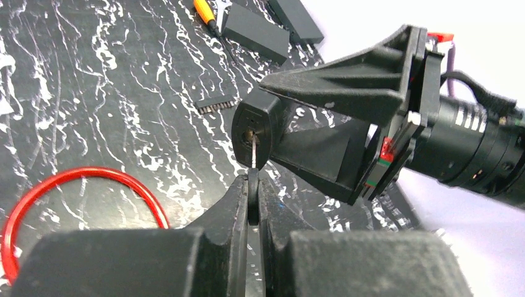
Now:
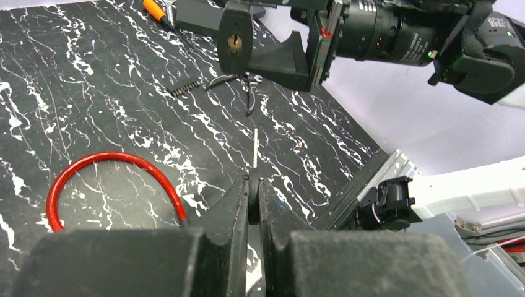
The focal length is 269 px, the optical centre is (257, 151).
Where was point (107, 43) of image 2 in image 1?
[142, 36]
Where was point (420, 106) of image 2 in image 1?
hidden
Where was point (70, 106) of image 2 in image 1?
[77, 101]
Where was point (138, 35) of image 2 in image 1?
[179, 34]
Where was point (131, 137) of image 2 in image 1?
[137, 153]
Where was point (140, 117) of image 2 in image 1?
[155, 131]
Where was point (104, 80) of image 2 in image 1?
[126, 77]
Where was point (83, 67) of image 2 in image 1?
[107, 58]
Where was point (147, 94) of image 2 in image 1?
[170, 104]
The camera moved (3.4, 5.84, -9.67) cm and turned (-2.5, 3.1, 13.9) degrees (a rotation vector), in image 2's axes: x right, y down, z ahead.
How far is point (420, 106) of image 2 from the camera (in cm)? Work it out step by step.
In image 1: hidden, so can't triangulate
Estimated depth ~ 67.9 cm
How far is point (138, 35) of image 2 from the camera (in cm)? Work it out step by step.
In image 1: (179, 34)
Lens distortion: small
Without the rotation = (179, 34) rotated by (2.5, -3.1, -13.9) degrees = (133, 42)
Parallax in y = 42 - 35 = 7 px, too small to triangulate
Estimated depth ~ 61.4 cm
